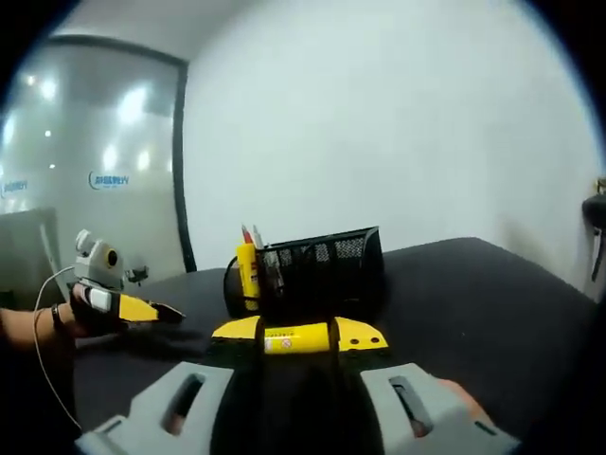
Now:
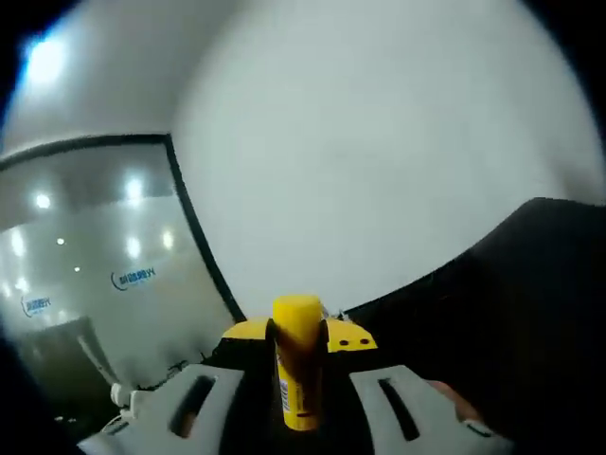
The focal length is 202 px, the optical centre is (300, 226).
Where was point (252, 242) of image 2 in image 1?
[222, 180]
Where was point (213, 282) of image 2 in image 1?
[175, 208]
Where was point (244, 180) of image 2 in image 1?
[237, 126]
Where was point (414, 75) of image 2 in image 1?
[413, 98]
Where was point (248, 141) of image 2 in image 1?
[254, 95]
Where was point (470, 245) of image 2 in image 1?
[401, 248]
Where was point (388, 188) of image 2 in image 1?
[349, 175]
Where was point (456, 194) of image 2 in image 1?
[404, 203]
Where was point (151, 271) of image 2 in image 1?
[126, 180]
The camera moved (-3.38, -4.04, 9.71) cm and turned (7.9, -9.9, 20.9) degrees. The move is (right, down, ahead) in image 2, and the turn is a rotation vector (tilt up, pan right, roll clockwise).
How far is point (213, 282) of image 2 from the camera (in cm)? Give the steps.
Match in image 1: (175, 208)
Lens distortion: too large to triangulate
Depth ≈ 100.8 cm
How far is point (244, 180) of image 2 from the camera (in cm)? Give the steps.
Match in image 1: (237, 126)
Lens distortion: too large to triangulate
Depth ≈ 78.9 cm
